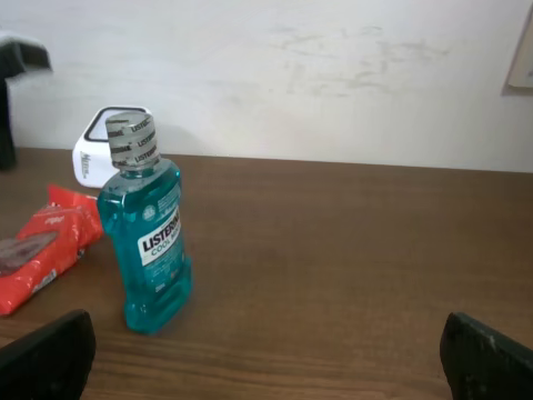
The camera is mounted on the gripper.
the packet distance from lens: 321mm
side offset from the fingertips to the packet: 231mm to the left
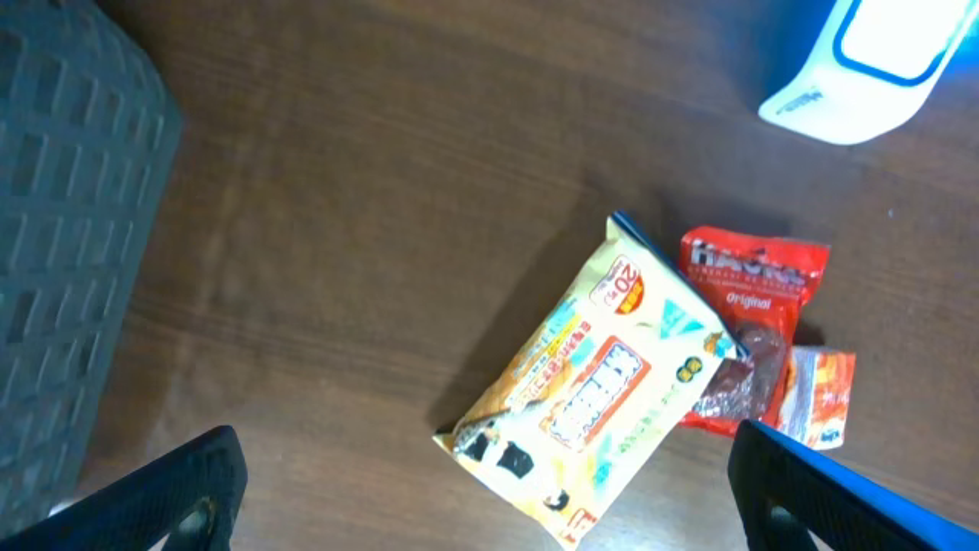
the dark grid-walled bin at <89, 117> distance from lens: 237mm
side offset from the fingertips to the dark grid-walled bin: 194mm to the left
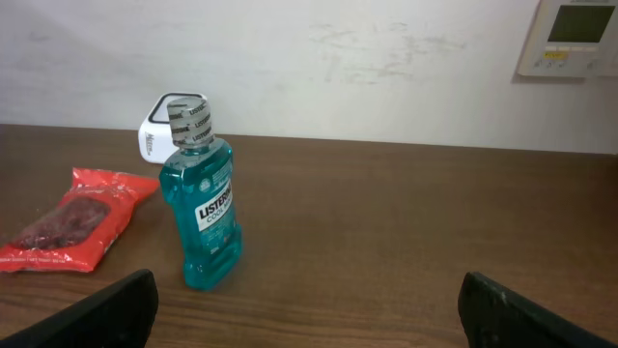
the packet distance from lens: 308mm
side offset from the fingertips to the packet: 242mm to the left
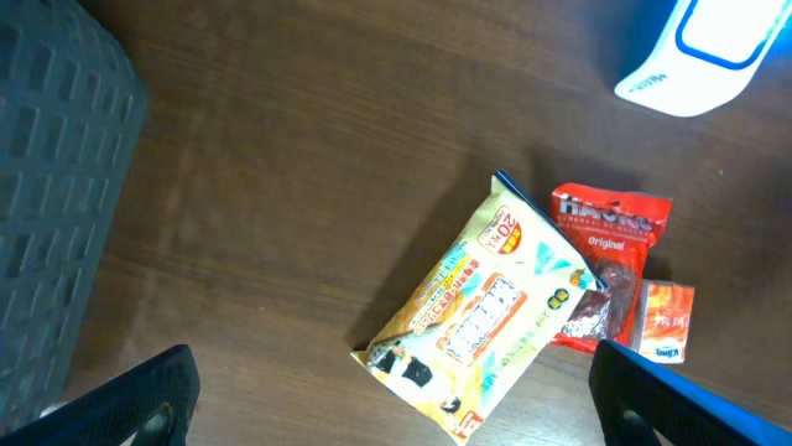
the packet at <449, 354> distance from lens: 346mm
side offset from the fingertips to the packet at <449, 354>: 46mm to the right
